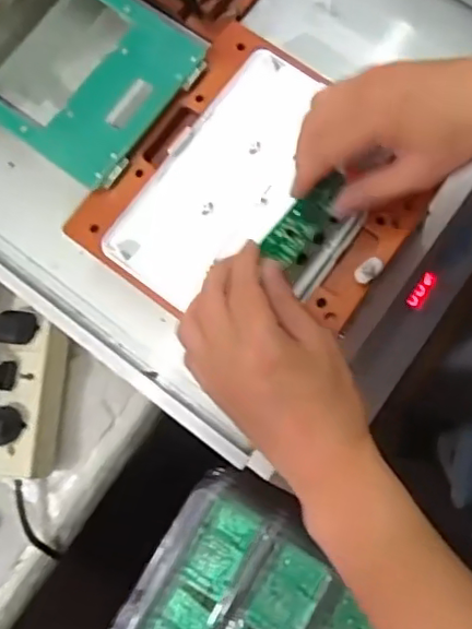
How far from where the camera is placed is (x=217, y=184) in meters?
0.445

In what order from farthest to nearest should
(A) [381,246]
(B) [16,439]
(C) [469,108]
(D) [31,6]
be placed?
(B) [16,439] → (D) [31,6] → (A) [381,246] → (C) [469,108]

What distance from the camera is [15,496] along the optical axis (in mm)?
669

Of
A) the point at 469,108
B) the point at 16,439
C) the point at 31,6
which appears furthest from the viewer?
the point at 16,439

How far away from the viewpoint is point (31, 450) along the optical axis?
2.076 ft

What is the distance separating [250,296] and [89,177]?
159 mm

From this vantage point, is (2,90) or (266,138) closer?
(266,138)

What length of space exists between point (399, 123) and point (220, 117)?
15.4 cm

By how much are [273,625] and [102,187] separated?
0.554 m

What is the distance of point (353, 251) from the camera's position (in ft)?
1.418

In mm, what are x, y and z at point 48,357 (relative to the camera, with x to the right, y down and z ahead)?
(-172, 36, 639)

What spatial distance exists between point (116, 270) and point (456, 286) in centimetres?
26.5

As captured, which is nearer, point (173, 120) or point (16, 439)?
point (173, 120)

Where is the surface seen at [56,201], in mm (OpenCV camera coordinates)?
(-144, -95, 536)

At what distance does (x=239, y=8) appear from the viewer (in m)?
0.517

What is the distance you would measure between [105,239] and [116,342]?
0.096m

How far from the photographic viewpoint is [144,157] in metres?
0.458

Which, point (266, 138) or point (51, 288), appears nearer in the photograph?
point (266, 138)

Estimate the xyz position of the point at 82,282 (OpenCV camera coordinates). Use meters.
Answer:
(-0.118, -0.028, 0.522)

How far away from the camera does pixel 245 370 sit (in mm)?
358

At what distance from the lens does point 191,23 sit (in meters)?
0.524

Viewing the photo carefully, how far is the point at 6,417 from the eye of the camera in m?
0.625

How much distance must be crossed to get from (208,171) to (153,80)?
77 mm
